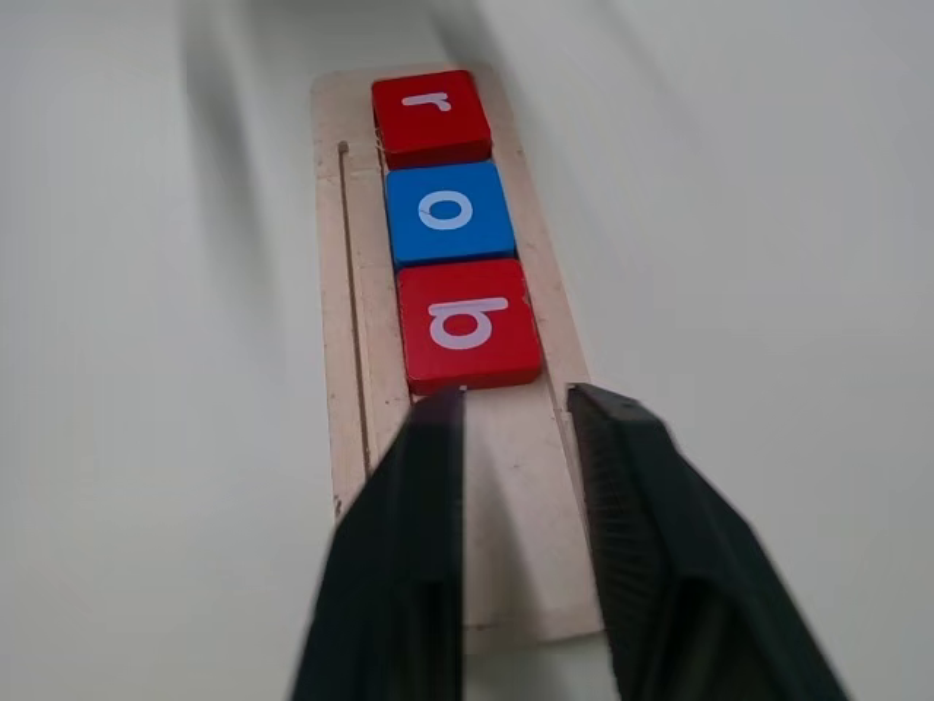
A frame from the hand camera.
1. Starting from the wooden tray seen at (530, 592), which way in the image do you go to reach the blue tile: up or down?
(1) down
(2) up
(2)
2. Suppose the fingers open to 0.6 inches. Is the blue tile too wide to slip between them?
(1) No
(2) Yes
(2)
